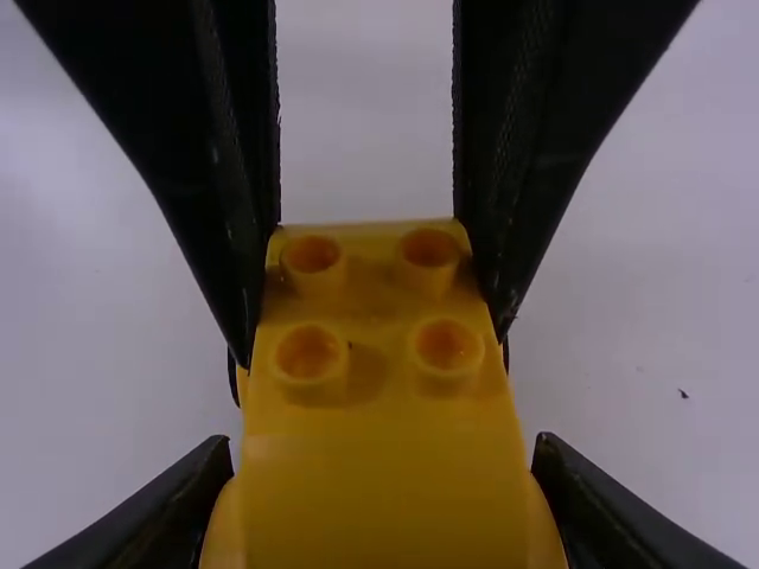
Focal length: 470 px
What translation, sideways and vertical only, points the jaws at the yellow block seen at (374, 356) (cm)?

left by 0.1 centimeters / up by 3.8 centimeters

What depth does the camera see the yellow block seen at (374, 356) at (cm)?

6.1 centimeters

